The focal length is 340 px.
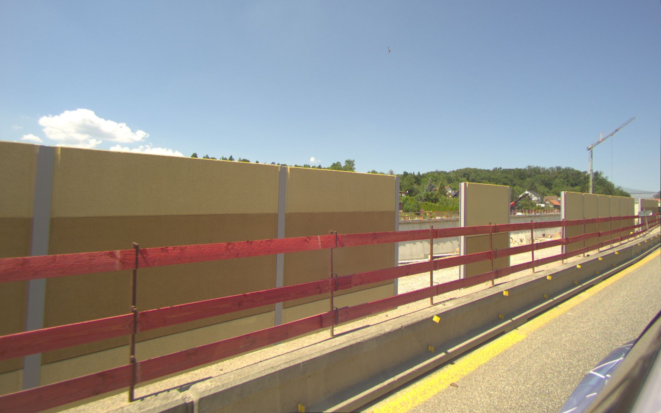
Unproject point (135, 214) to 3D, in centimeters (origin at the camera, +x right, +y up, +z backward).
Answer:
(-390, -24, -700)

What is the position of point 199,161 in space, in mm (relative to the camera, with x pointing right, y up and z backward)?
(-2898, 913, -7819)

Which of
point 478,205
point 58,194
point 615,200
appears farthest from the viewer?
point 615,200

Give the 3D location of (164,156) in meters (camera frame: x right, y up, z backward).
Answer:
(-3.48, 0.97, -7.36)

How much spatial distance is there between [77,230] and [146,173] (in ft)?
5.18

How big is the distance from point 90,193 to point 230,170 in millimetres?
2899

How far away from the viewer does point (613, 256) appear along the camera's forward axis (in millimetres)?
7764

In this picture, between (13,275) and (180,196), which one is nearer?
(13,275)

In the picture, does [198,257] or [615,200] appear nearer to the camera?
[198,257]

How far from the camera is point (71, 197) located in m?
6.33

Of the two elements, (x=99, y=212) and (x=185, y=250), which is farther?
(x=185, y=250)

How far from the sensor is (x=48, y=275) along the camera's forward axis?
19.8 feet

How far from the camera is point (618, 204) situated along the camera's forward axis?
1431 inches

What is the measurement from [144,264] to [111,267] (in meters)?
0.57

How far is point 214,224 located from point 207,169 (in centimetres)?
125

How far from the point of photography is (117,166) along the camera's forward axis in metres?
6.79

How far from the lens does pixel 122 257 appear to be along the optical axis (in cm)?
680

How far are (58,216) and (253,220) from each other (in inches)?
154

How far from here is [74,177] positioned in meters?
6.36

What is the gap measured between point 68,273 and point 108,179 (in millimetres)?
1788

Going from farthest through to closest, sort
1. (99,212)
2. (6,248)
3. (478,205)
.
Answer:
(478,205), (99,212), (6,248)

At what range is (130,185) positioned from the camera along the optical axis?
6.93m

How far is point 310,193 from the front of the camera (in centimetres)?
989
